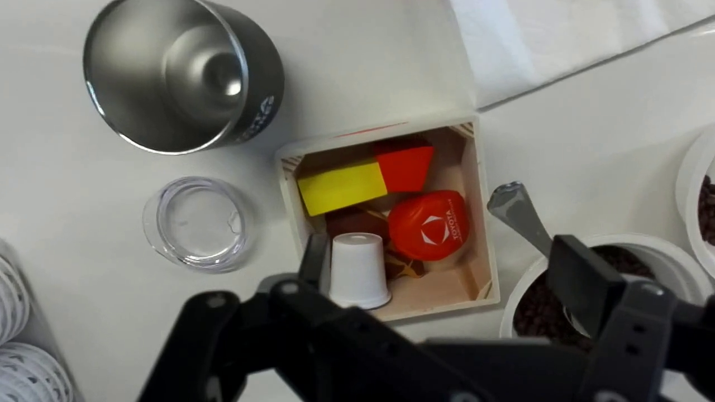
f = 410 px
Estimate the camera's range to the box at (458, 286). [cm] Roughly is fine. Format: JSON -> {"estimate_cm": 32}
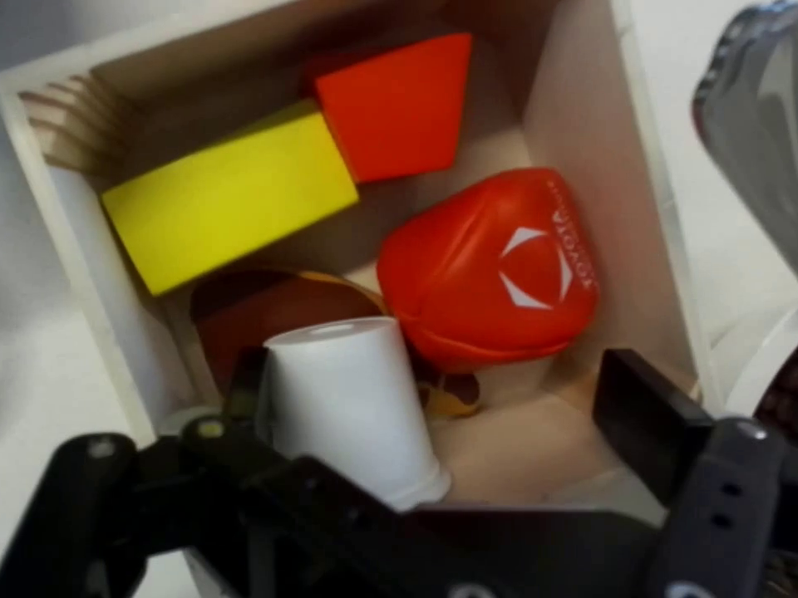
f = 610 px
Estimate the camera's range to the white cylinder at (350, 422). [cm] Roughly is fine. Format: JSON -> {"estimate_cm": 15}
